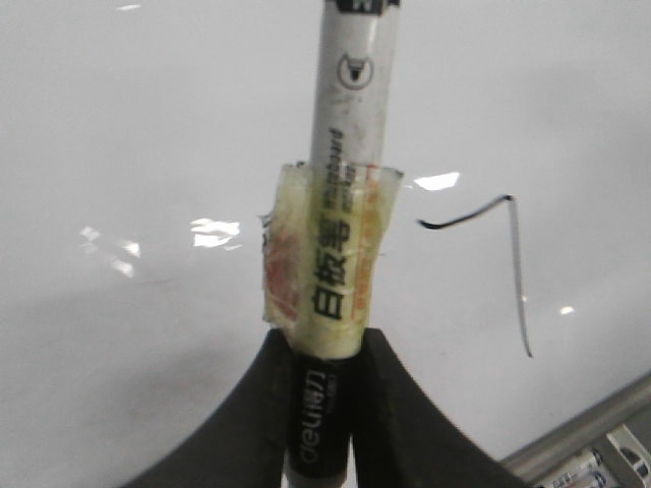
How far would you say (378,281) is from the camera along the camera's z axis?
0.787 ft

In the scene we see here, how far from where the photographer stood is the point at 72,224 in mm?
178

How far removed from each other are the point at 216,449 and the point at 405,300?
18.7cm

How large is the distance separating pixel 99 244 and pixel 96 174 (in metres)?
0.03

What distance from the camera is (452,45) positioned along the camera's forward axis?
0.829ft

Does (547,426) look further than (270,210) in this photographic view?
Yes

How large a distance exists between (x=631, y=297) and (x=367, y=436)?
0.987ft

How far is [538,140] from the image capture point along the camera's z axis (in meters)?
0.28

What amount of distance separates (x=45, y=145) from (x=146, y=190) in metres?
0.04

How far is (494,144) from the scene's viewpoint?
0.27 metres

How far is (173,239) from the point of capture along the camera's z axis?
0.635 feet

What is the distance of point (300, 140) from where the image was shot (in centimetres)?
21.7

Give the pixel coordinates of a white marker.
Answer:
(346,154)

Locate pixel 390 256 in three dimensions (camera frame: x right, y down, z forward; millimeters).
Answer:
(31, 16, 242)

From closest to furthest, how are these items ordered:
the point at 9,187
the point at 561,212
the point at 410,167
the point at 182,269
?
the point at 9,187 < the point at 182,269 < the point at 410,167 < the point at 561,212

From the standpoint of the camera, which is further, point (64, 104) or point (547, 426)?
point (547, 426)

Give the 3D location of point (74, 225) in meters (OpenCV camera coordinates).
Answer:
(-0.089, 0.000, 0.178)

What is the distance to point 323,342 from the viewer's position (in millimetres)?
99
